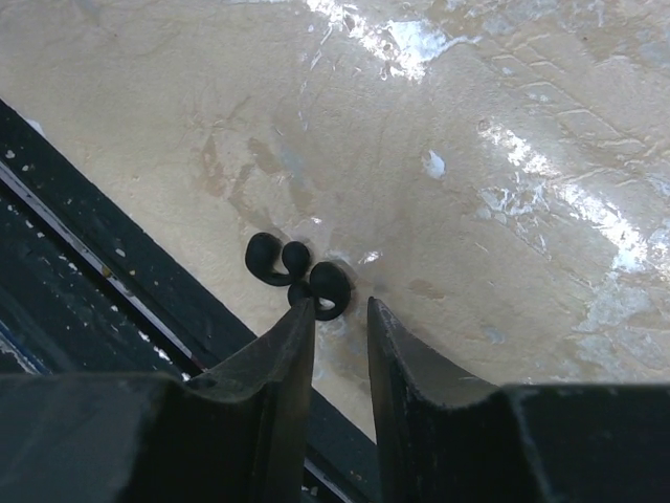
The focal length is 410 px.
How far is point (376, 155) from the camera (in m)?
0.165
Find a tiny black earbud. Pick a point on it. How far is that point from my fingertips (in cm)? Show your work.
Where the fingertips would meet: at (339, 307), depth: about 14.9 cm
Tiny black earbud: at (264, 248), depth: about 17.4 cm
Forward = object depth - fingertip depth = 17.4 - 14.9 = 2.5 cm
Right of the fingertips: about -3.2 cm
Down from the fingertips: about -2.2 cm
Total distance = sqrt(forward^2 + right^2 + down^2) = sqrt(2.5^2 + (-3.2)^2 + (-2.2)^2) = 4.6 cm
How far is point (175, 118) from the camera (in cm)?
18.7
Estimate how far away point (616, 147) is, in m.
0.142
